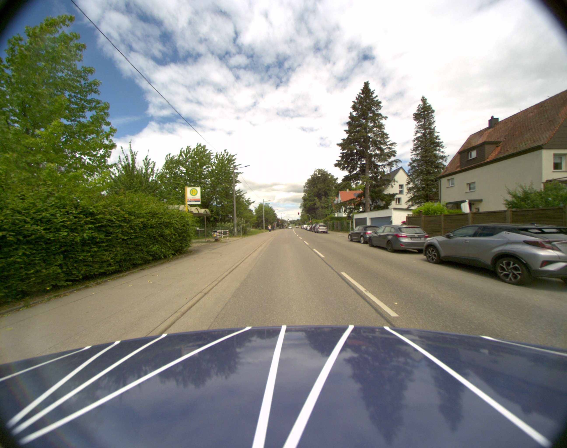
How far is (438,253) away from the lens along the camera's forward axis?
7.38 m

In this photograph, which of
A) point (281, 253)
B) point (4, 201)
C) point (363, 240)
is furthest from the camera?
point (363, 240)

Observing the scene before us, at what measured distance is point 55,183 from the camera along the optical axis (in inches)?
204

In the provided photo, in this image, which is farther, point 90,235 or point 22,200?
point 90,235

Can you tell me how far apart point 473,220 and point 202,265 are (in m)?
13.8

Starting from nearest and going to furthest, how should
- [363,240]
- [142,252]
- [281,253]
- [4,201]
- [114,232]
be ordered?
[4,201] < [114,232] < [142,252] < [281,253] < [363,240]

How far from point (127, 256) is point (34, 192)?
262 centimetres

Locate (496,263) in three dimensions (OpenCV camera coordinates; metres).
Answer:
(5.65, 0.98, 5.29)

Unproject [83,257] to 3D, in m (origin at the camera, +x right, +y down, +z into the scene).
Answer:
(-4.98, 0.78, 4.92)

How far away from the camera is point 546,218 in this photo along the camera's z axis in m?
7.60

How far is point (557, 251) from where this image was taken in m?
4.35

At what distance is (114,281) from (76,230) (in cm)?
169

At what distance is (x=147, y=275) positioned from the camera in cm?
646

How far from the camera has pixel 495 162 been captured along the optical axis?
17331 millimetres

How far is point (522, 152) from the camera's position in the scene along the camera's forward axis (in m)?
15.2

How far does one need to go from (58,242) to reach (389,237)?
1231 cm

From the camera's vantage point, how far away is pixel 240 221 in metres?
26.9

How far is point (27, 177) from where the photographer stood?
16.6 feet

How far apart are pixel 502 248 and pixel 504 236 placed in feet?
1.16

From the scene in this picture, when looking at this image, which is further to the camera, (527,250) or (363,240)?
(363,240)

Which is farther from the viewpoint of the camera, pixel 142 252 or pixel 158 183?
pixel 158 183

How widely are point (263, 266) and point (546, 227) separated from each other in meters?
11.0

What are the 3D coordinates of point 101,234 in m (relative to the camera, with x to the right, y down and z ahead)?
(-4.98, 0.23, 5.41)
